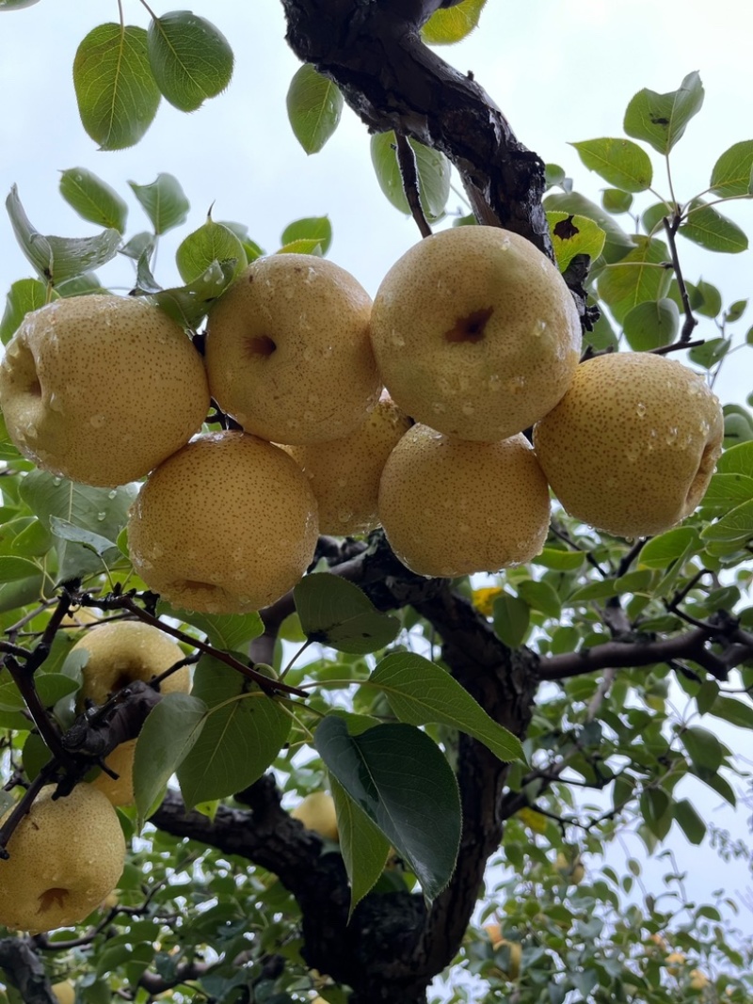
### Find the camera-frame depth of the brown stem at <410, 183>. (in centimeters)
65.0 centimeters.

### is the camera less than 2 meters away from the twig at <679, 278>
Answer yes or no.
Yes.

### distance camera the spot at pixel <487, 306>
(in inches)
21.6 inches.

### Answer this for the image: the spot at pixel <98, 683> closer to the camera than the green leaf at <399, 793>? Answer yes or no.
No.

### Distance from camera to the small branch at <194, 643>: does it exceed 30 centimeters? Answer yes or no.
Yes.

